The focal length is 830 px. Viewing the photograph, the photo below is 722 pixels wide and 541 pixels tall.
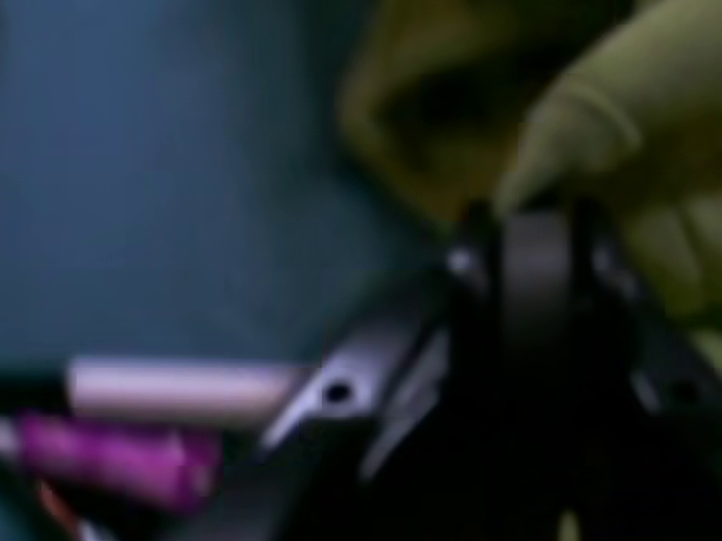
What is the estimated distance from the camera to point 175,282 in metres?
0.332

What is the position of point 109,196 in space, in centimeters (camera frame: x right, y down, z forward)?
(-9.3, -2.7, 35.2)

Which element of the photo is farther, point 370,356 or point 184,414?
point 184,414

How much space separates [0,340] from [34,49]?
0.417 feet

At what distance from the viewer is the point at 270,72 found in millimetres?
357

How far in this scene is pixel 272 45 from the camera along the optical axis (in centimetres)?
36.2

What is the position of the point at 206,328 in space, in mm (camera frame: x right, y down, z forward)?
(-54, 22, 321)

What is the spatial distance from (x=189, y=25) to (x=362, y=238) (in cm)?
12.6

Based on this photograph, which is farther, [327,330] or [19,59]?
[19,59]

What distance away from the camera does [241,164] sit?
0.344 meters

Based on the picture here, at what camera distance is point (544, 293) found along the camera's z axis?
0.338 feet

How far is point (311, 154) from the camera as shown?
0.338 m

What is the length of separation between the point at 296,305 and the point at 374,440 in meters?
0.235

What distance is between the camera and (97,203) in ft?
1.155

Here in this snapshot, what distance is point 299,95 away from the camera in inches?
13.75

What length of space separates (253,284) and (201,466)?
7.0cm

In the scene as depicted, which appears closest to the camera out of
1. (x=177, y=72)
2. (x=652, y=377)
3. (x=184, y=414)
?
(x=652, y=377)

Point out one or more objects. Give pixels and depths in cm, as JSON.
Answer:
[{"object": "white marker", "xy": [173, 391], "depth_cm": 29.6}, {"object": "purple tube", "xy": [112, 457], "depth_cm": 29.6}]
